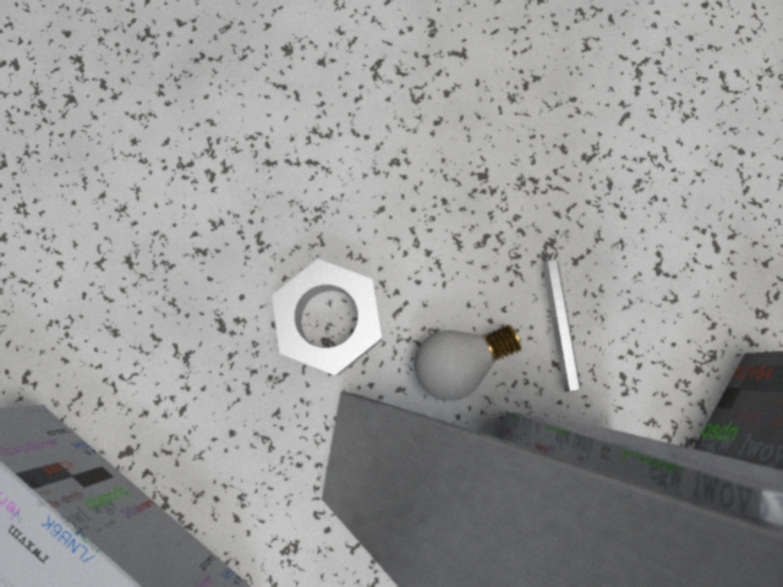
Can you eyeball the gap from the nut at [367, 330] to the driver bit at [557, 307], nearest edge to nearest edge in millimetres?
69 mm
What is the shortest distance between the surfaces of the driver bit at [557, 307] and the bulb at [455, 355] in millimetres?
18 mm
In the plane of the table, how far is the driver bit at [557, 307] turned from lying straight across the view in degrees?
82°
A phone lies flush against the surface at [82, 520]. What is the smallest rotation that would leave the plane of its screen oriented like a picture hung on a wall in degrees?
0°
